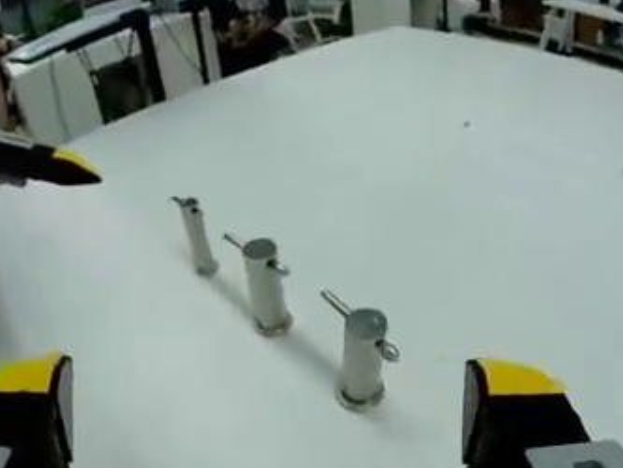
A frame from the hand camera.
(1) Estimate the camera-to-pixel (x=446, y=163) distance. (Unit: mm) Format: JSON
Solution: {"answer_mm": 400}
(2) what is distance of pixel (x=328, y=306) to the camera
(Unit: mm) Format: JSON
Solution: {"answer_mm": 265}
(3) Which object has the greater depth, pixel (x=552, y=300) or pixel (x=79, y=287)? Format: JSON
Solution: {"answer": "pixel (x=79, y=287)"}
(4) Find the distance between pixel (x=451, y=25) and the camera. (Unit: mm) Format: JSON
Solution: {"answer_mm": 3552}
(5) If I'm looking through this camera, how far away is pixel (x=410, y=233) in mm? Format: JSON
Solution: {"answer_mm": 319}
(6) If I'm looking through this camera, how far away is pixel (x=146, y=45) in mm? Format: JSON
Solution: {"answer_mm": 804}
